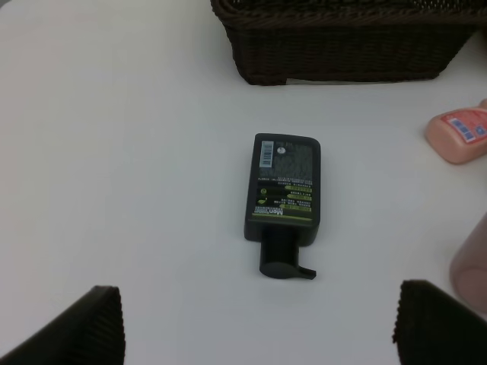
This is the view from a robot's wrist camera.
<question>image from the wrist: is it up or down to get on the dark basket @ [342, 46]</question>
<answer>Up.</answer>
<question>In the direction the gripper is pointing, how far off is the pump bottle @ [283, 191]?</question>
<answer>Around 26.6 cm.</answer>
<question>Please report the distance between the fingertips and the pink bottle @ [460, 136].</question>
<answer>Around 38.6 cm.</answer>
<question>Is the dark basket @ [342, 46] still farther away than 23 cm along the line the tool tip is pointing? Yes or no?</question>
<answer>Yes.</answer>
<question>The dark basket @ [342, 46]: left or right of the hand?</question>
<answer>Right.</answer>
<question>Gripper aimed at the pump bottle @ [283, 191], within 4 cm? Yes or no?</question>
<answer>No.</answer>
